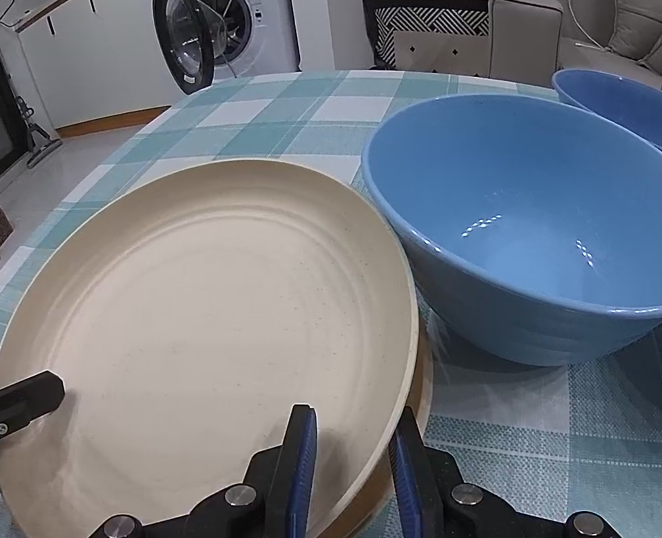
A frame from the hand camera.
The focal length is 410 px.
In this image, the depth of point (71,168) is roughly 1.691 m.
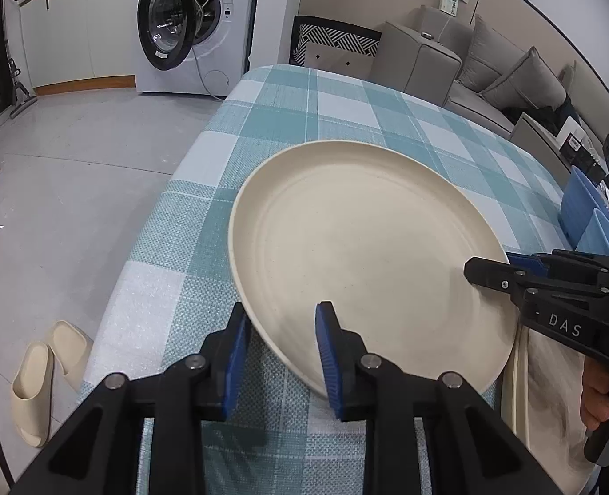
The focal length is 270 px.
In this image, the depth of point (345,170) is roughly 0.206 m.
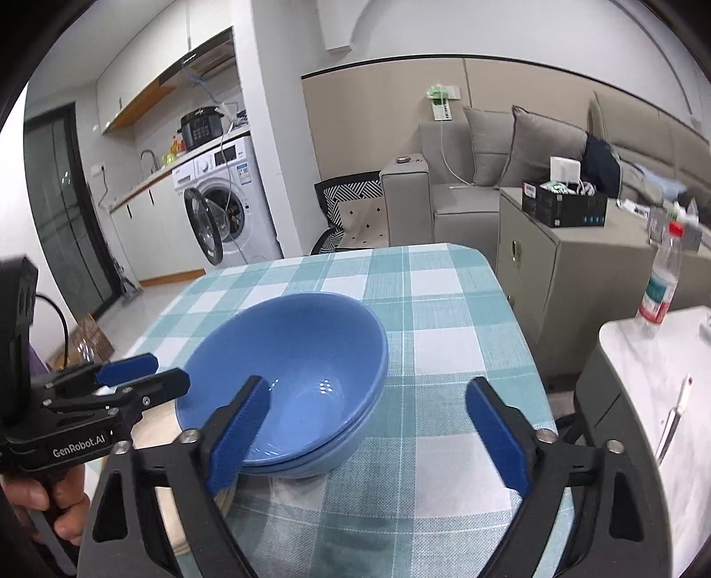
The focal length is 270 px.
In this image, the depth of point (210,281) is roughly 0.583 m.
